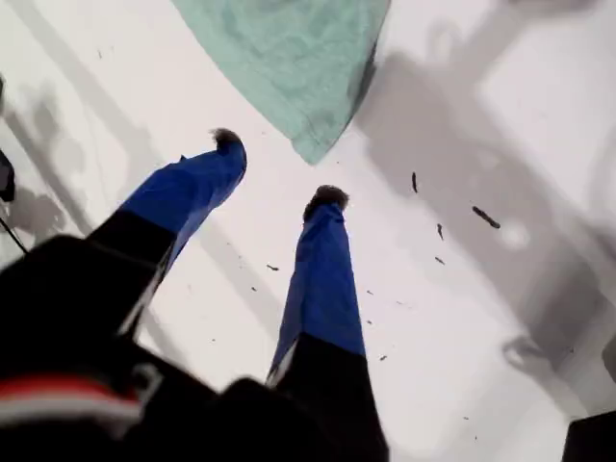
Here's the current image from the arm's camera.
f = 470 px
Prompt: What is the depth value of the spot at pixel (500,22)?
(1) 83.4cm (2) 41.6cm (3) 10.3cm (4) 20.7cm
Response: 4

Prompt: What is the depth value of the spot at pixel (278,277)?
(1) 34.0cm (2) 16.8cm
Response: 1

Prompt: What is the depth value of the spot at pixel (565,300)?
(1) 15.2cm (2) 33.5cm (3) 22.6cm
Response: 3

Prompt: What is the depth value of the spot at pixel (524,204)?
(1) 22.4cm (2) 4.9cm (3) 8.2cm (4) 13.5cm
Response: 1

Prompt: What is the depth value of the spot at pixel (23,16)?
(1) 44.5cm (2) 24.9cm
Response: 1

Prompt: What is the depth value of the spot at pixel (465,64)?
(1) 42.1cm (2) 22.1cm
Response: 2

